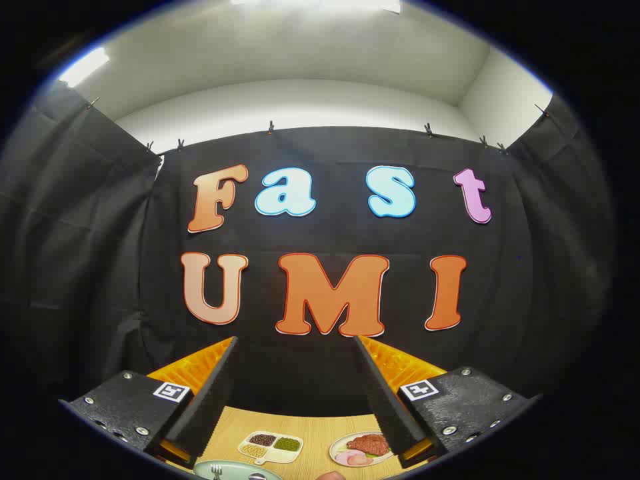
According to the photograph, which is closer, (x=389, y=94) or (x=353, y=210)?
(x=353, y=210)

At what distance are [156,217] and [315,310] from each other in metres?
0.857

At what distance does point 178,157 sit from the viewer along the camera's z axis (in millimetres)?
911

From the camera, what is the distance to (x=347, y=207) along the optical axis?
2.439 feet

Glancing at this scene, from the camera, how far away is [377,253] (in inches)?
27.21

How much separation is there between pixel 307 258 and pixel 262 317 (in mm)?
276

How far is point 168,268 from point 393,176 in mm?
1003

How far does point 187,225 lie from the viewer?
790mm

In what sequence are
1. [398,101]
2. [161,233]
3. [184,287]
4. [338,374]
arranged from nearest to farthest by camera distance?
[338,374]
[184,287]
[161,233]
[398,101]

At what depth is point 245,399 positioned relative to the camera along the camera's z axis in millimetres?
592

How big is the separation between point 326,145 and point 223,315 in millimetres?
864

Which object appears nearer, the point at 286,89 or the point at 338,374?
the point at 338,374

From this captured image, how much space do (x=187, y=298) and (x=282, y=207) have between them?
0.553m

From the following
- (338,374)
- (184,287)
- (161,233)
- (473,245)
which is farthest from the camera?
(161,233)

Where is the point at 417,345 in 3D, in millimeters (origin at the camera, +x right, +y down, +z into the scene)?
(347, 407, 614)

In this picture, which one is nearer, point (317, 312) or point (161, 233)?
point (317, 312)

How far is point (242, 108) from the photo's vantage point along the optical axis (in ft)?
3.253

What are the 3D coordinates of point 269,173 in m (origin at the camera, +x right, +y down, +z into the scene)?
(-0.198, -0.310, 0.820)

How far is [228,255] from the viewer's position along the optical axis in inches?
28.85

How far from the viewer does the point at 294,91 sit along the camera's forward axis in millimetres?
1004

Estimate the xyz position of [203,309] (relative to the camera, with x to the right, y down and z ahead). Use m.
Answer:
(-0.432, 0.300, 0.698)

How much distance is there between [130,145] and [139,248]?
0.644 m

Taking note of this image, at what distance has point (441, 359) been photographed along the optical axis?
59.4cm
